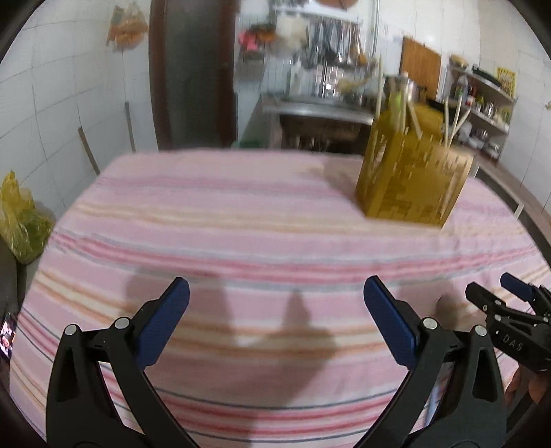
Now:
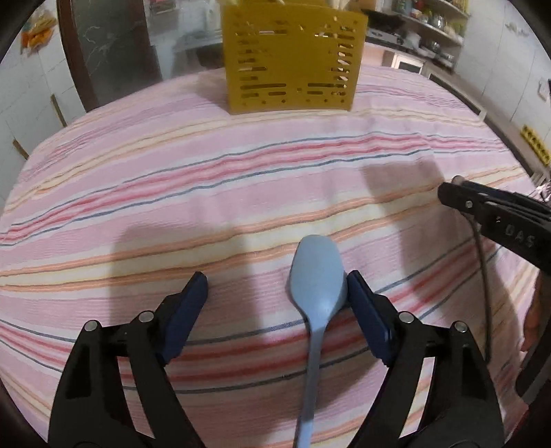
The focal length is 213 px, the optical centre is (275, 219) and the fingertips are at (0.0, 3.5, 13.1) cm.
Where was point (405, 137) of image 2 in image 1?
[476, 255]
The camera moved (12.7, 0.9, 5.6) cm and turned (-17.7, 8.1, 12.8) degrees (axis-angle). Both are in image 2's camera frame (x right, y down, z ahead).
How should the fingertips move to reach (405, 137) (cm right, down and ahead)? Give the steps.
Match in image 1: (476, 255)
Lens distortion: too large to triangulate
Depth ≈ 19.8 cm
Right of the camera ≈ 14.9 cm
Down from the camera ≈ -9.3 cm
Offset = (right, down, depth) − fingertips = (14.9, -9.3, 19.8) − (0.0, 3.5, 13.1) = (14.9, -12.8, 6.7) cm
Between the fingers? no
